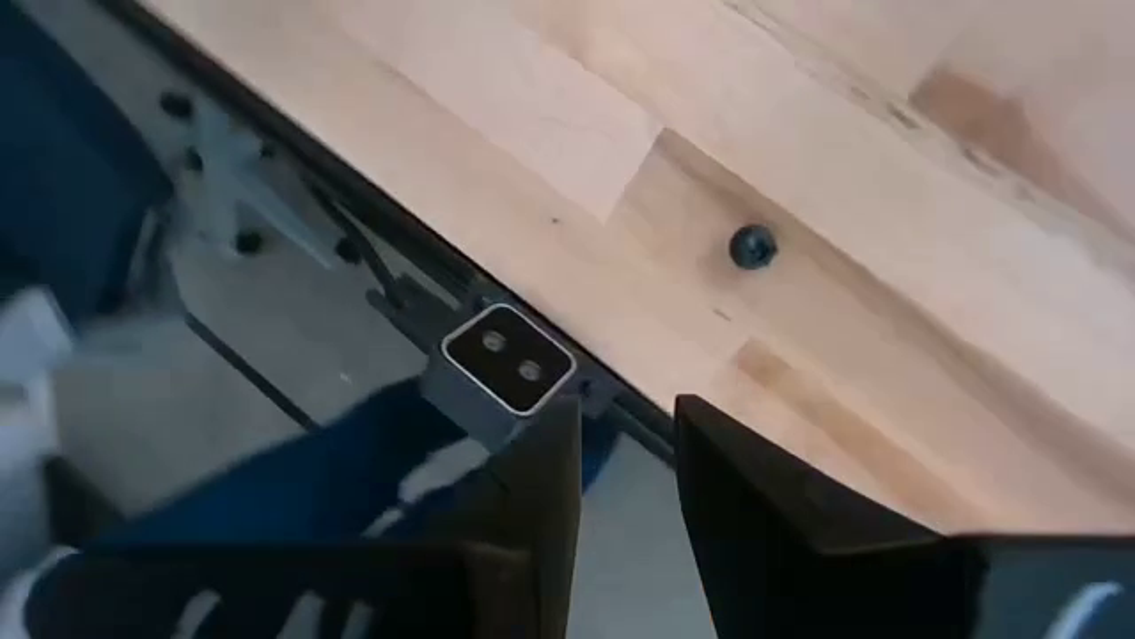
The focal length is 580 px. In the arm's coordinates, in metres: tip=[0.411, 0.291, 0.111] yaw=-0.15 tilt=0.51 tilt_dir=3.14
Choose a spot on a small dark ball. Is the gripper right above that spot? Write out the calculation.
Small dark ball: pixel (754, 242)
Going straight down, the gripper lands at: (760, 263)
Gap right in the image ≈ -0.003 m
Gap up in the image ≈ 0.007 m
Image right, in the arm's axes = (cos(yaw), sin(yaw)) = (cos(-0.15), sin(-0.15)) = (0.989, -0.149)
Image up, in the arm's axes = (-sin(yaw), cos(yaw)) = (0.149, 0.989)
Move = gap right * image right + gap up * image up = -0.003 * (0.989, -0.149) + 0.007 * (0.149, 0.989) = (-0.002, 0.007) m
Goal = tip + move = (0.411, 0.291) + (-0.002, 0.007) = (0.409, 0.298) m
Length of the move = sqrt((-0.002)^2 + 0.007^2) = 0.007 m
Lined up (within 0.02 m)? 0.007 < 0.02, so yes
